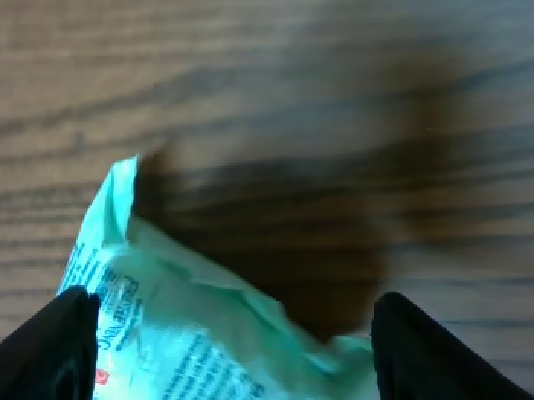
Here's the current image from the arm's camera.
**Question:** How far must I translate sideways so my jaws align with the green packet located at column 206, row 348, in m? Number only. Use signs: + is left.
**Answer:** 0.008

